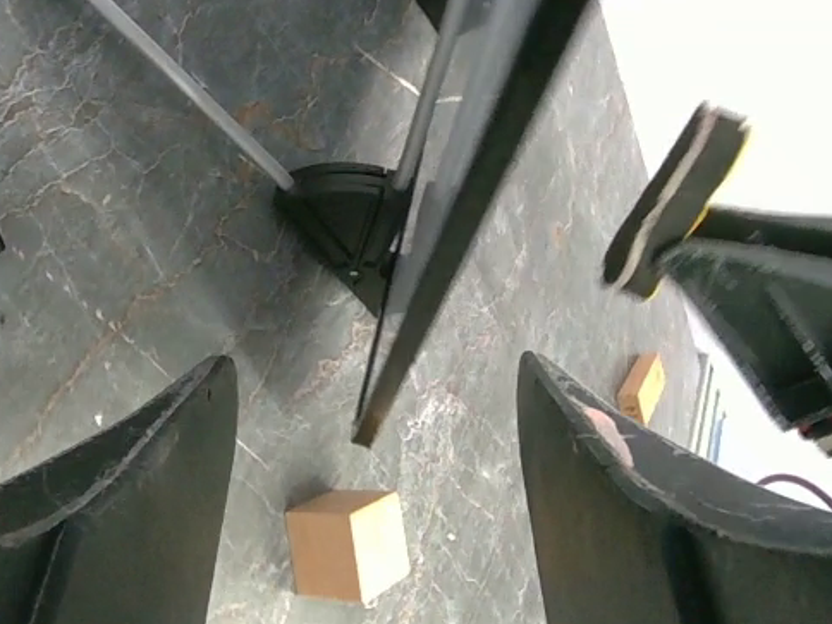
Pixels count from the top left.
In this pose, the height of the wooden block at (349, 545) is 25 millimetres.
